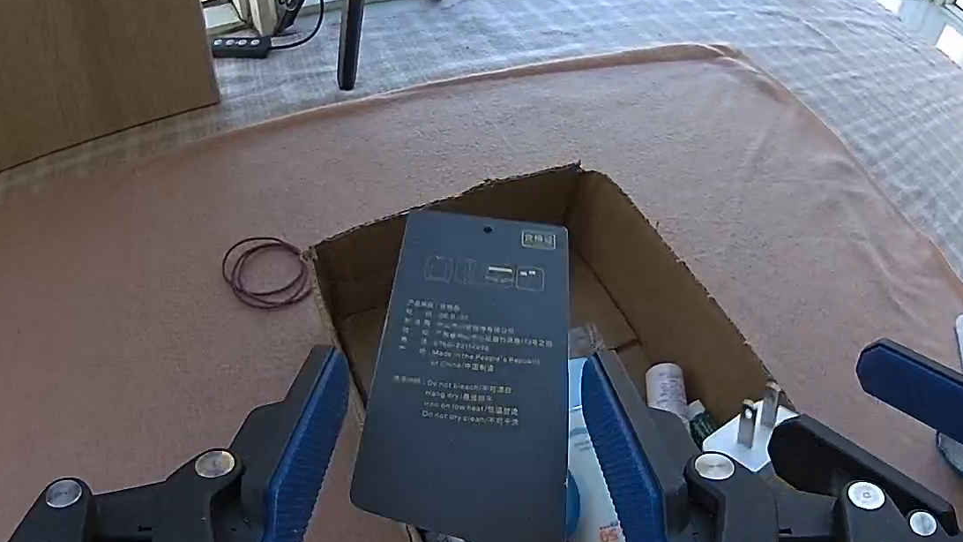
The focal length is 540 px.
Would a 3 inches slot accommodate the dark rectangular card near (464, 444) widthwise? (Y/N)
Y.

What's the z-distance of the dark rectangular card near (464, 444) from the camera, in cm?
It's roughly 11.5 centimeters from the lens.

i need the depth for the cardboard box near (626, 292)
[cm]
Roughly 30.1 centimeters from the viewpoint.

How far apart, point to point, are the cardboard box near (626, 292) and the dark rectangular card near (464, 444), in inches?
Just about 8.2 inches.

